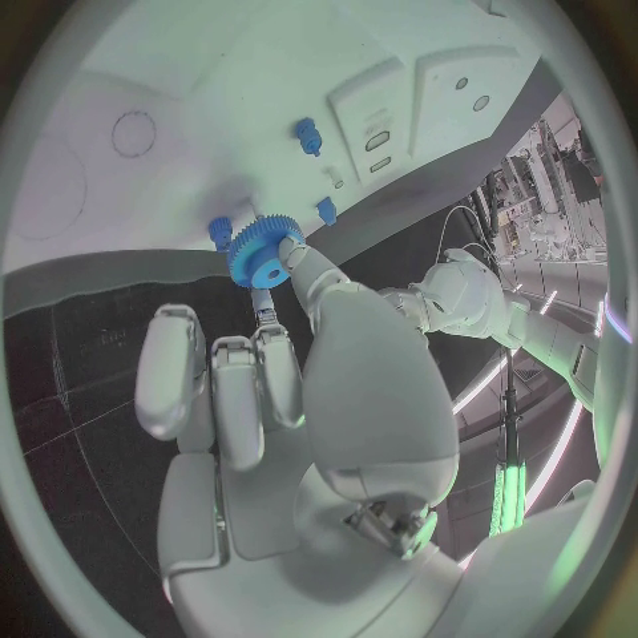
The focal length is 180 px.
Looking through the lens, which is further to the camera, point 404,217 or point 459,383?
point 459,383

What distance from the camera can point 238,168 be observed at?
102mm

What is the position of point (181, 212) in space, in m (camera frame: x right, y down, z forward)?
(-0.100, -0.065, 0.106)

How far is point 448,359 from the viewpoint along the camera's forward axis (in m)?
0.994

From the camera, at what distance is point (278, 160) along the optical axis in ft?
0.371

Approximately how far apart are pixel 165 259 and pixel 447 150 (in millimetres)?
352

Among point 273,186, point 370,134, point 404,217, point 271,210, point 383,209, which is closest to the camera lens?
point 370,134

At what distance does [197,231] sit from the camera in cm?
13.8

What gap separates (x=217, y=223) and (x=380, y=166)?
6.65 inches

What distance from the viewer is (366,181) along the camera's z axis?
17.5 cm

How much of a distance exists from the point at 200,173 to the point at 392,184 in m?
0.246

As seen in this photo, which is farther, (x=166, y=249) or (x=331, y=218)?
(x=331, y=218)

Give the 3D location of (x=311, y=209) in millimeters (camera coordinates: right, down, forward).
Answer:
(-1, -109, 208)

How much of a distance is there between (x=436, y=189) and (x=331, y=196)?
0.277m

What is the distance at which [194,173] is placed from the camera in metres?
0.085

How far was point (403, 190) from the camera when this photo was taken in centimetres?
25.2

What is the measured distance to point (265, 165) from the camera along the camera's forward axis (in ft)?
0.369

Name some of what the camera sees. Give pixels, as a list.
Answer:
- blue gear (262, 251)
